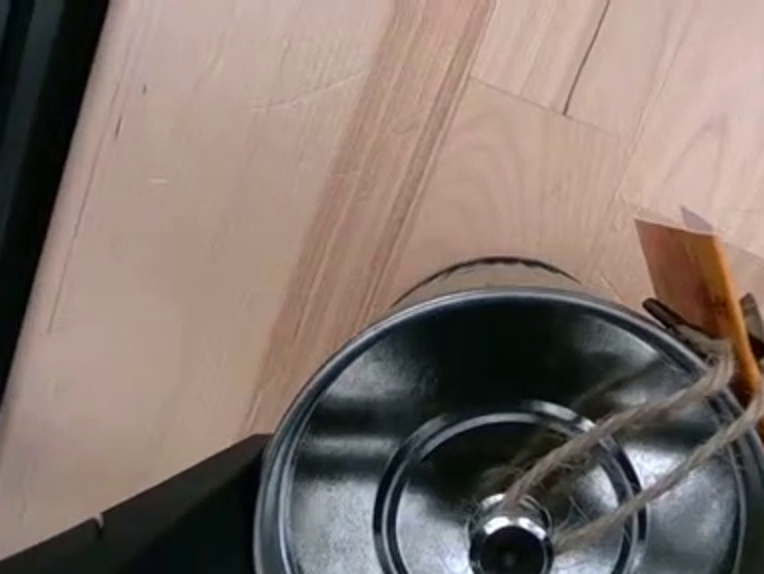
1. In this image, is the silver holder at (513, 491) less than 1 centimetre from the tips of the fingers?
No
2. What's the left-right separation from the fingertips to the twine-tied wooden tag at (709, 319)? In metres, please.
0.029 metres to the right
